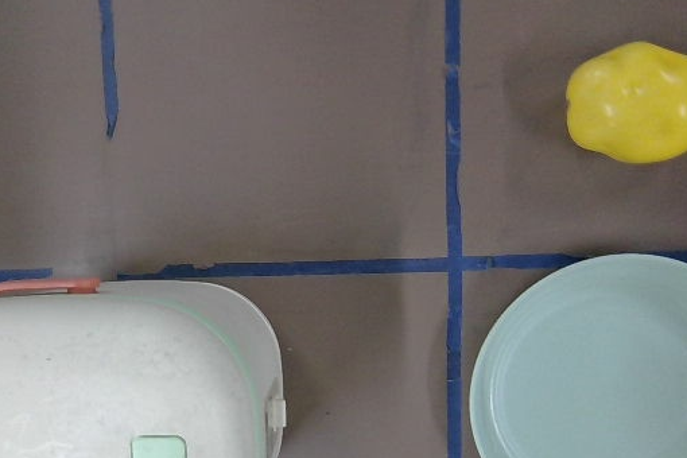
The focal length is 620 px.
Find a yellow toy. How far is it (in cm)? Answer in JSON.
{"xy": [644, 100], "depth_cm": 37.1}
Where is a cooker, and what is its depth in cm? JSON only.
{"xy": [65, 434], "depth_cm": 29.2}
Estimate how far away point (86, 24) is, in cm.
44.9
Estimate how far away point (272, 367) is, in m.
0.40
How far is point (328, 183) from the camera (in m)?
0.45
